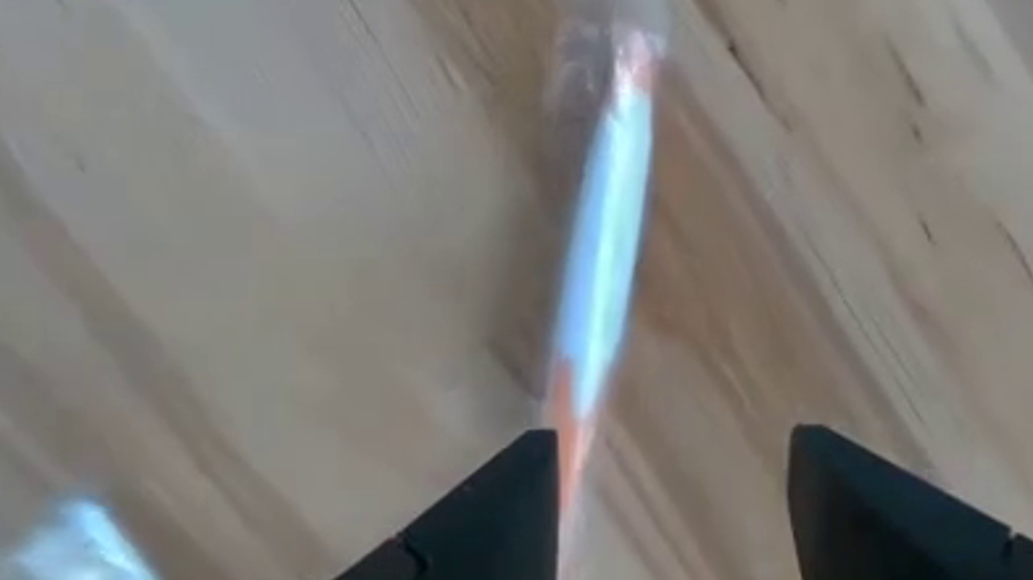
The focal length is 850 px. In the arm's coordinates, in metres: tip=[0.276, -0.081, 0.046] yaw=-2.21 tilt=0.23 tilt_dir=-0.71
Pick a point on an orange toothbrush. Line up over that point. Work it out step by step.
Orange toothbrush: pixel (604, 180)
Where the gripper would land: (655, 363)
Error right in the picture ≈ -0.010 m
Error up in the picture ≈ 0.036 m
Picture right, in the arm's axes = (cos(yaw), sin(yaw)) = (cos(-2.21), sin(-2.21)) = (-0.597, -0.803)
Picture up, in the arm's axes = (-sin(yaw), cos(yaw)) = (0.803, -0.597)
Move = error right · picture right + error up · picture up = -0.010 · (-0.597, -0.803) + 0.036 · (0.803, -0.597) = (0.035, -0.013) m
Target = tip + move = (0.276, -0.081) + (0.035, -0.013) = (0.311, -0.094) m
Distance to move = √(0.035² + (-0.013)²) = 0.037 m
Lined up to begin with (within 0.02 m)? 0.037 ≥ 0.02, so no
